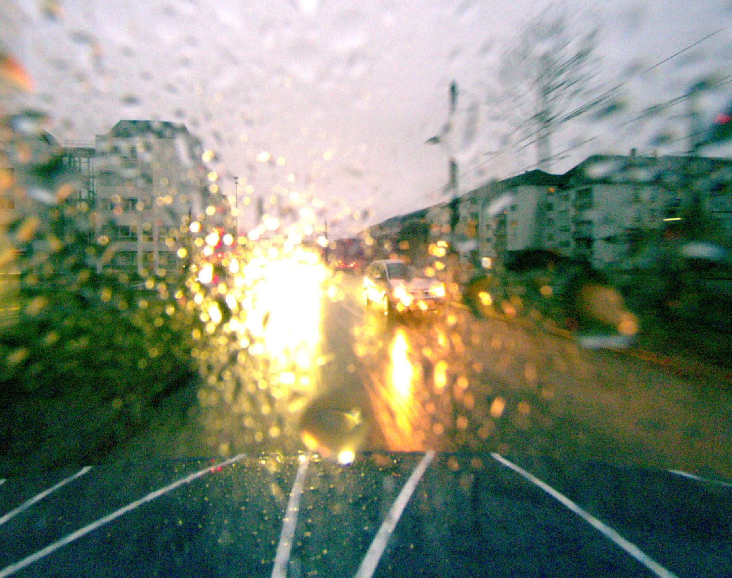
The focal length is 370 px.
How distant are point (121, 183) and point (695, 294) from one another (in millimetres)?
54675

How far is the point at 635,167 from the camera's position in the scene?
69.0m

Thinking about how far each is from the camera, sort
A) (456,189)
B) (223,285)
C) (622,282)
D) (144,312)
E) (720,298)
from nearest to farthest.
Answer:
(144,312) < (456,189) < (720,298) < (622,282) < (223,285)

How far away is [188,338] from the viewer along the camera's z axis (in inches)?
279

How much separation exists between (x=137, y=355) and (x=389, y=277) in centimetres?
746

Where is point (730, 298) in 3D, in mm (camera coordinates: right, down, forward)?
(13281, 281, 16186)

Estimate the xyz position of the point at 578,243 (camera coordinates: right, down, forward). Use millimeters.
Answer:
(33974, -7663, 66750)

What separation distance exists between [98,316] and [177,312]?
213 cm

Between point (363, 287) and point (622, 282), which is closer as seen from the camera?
point (363, 287)

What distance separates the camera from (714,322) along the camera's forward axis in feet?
34.0

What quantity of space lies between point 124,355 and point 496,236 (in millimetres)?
75273

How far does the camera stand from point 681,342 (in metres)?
7.54

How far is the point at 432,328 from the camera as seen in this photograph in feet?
31.4

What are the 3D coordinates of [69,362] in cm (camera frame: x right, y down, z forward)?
(-440, 111, 484)

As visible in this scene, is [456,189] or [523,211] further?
[523,211]

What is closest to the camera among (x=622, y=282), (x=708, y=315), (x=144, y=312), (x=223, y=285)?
(x=144, y=312)

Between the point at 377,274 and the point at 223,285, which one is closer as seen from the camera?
the point at 377,274

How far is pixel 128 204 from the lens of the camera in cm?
4631

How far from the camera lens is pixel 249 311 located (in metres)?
11.8

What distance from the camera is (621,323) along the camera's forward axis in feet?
31.8

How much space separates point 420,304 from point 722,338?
5.95 m

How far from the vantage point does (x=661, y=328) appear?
9.27 m

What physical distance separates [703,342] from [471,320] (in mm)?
4498
